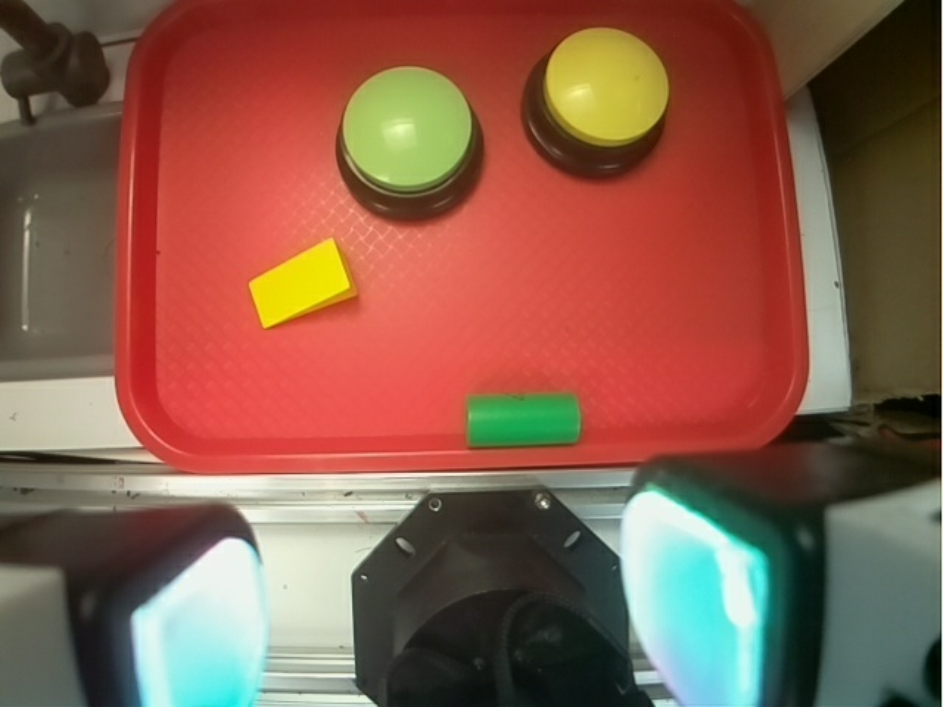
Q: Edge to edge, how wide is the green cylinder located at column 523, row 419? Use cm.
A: Looks like 2.9 cm.
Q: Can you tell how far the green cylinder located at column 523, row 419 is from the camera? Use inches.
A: Roughly 10.5 in from the viewpoint.
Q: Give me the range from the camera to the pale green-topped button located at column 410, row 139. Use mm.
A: Close to 258 mm.
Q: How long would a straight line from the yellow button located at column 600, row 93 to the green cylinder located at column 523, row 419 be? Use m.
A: Estimated: 0.184 m.
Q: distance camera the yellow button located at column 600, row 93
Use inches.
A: About 10.3 in from the camera.
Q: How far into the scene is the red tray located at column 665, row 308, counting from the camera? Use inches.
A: Roughly 11.7 in from the viewpoint.
